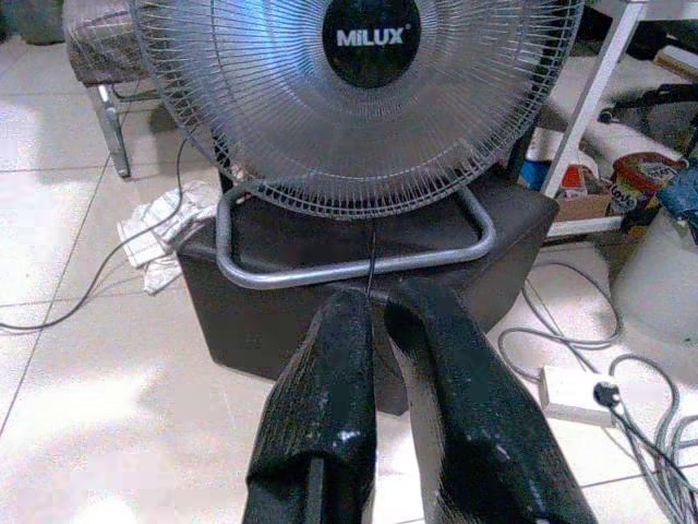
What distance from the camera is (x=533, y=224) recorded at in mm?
758

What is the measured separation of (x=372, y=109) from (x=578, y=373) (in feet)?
2.203

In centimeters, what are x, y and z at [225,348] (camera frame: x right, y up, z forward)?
(-23.2, -15.6, 81.1)

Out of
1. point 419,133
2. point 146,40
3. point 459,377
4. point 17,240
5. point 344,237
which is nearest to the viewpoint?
point 459,377

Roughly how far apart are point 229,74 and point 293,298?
30.9 cm

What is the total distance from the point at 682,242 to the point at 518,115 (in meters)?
0.547

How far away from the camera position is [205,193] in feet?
3.630

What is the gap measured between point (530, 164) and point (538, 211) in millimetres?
373

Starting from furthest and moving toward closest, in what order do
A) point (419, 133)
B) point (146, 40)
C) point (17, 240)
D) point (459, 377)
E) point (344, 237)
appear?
point (17, 240)
point (344, 237)
point (419, 133)
point (146, 40)
point (459, 377)

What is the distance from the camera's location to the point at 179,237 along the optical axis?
104.4 centimetres

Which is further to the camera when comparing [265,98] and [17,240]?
[17,240]

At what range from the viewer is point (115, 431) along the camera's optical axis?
77.9cm

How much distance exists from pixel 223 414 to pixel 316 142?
54.0cm

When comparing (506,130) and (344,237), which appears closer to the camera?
(506,130)

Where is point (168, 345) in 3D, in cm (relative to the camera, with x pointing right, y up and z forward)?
(-37.1, -16.7, 90.0)

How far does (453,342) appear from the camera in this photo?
7.1 centimetres

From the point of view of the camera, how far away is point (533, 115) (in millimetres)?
529

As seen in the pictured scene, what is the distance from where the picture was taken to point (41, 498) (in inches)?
27.62

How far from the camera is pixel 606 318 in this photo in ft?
3.318

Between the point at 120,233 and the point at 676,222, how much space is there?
3.961 feet

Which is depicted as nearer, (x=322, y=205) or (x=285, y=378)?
(x=285, y=378)

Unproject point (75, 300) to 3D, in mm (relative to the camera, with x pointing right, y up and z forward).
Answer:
(-599, -83, 965)

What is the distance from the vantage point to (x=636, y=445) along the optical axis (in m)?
0.805
